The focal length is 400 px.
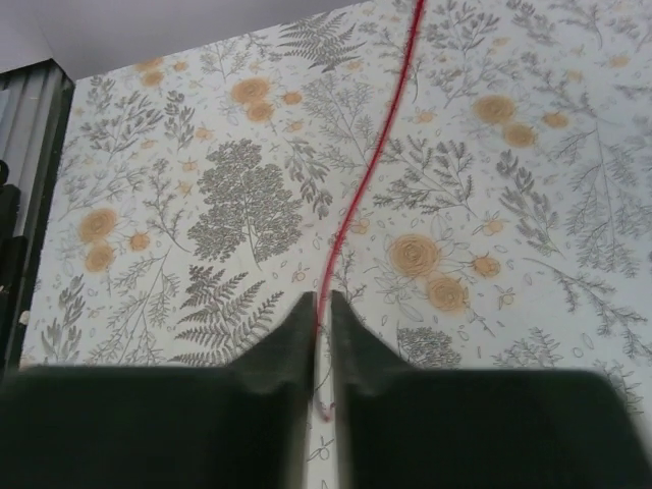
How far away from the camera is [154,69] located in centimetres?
50.9

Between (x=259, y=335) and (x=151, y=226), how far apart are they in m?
0.161

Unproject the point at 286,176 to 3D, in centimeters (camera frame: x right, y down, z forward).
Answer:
(-3.8, -6.9, 38.4)

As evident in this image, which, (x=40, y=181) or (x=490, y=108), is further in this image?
(x=40, y=181)

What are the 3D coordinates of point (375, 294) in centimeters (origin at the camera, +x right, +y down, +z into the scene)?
(3.8, 3.6, 31.1)

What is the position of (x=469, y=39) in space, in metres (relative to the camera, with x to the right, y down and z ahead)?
(0.161, -0.237, 0.448)

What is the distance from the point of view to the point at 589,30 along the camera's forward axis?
16.84 inches

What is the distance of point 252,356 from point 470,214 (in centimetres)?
28.7

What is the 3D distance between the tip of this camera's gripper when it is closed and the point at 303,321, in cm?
4.0

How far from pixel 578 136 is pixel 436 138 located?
0.125m

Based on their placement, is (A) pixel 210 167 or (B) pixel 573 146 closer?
(B) pixel 573 146

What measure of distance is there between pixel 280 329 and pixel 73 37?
0.613 metres

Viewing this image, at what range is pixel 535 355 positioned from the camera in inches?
10.69

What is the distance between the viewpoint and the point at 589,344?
0.269 m

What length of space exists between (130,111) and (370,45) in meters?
0.294

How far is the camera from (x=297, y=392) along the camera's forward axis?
61 mm

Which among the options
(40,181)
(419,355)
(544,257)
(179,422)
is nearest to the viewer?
(179,422)

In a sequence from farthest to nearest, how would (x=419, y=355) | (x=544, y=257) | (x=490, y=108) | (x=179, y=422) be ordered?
(x=490, y=108)
(x=544, y=257)
(x=419, y=355)
(x=179, y=422)

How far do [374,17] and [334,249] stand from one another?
33.4cm

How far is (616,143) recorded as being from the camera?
0.348 meters

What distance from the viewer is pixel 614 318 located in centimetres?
27.6

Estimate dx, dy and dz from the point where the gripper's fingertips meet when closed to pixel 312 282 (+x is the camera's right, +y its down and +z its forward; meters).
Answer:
(-0.010, 0.008, 0.174)

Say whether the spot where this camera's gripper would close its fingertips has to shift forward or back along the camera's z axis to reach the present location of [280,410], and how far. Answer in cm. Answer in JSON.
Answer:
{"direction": "back", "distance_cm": 10.4}

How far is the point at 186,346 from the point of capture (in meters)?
0.311

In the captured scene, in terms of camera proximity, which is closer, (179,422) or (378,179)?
(179,422)

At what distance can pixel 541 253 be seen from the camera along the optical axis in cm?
30.8

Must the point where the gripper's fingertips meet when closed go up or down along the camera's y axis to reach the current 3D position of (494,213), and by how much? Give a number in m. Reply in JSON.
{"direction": "up", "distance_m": 0.049}
